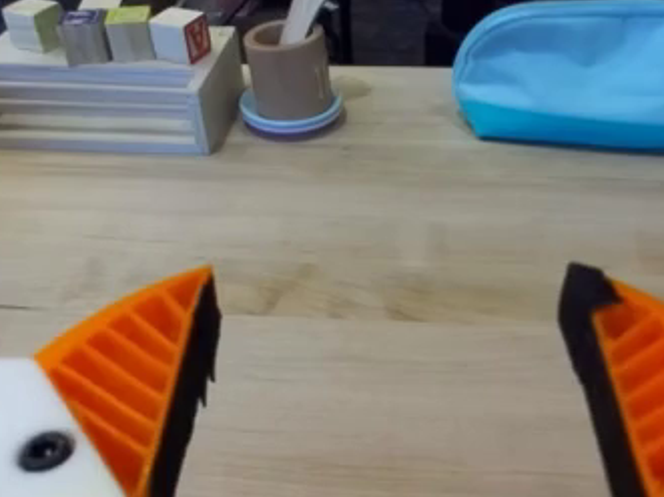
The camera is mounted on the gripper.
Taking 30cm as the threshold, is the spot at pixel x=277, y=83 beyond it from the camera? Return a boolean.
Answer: true
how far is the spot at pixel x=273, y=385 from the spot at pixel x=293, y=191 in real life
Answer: 17.0cm
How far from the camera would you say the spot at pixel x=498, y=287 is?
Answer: 41.5cm
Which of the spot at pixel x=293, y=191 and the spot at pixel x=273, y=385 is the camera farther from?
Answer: the spot at pixel x=293, y=191
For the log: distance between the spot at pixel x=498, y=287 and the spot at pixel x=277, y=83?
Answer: 22.7cm
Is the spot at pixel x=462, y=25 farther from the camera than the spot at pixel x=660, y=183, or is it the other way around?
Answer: the spot at pixel x=462, y=25
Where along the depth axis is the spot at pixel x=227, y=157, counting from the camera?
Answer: 53.8cm
